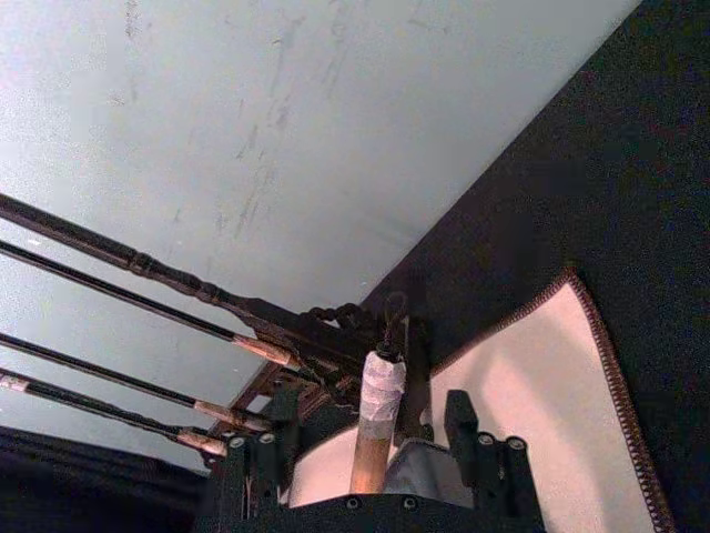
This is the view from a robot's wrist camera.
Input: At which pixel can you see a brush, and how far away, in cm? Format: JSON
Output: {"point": [372, 444], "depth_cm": 14.6}
